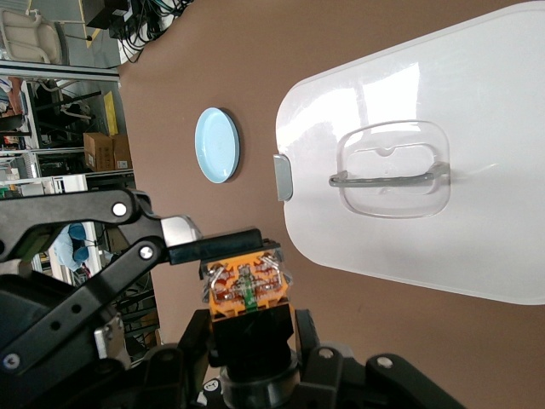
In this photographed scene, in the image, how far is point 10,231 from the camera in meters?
0.154

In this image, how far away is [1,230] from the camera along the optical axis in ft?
0.504

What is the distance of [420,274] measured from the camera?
334 mm

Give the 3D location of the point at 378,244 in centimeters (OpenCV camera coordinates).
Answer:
(11.5, 4.3, 36.4)

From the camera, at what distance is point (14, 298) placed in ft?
0.501

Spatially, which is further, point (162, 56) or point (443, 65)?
point (162, 56)

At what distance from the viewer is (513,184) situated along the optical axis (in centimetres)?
26.0

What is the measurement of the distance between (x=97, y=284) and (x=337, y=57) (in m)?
0.512

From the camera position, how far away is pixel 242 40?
70.6 centimetres

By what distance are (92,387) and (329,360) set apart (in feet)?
0.246

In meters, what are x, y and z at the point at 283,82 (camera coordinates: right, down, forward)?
(0.017, -0.240, 0.638)

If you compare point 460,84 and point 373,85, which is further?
point 373,85

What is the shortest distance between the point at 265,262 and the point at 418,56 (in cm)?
26.0

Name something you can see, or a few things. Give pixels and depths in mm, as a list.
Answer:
- tiny black block-shaped orange switch (245,285): 134 mm

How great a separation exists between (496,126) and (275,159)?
0.264m

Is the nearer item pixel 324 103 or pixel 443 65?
pixel 443 65

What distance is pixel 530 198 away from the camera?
9.99 inches

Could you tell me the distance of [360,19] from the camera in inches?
19.57
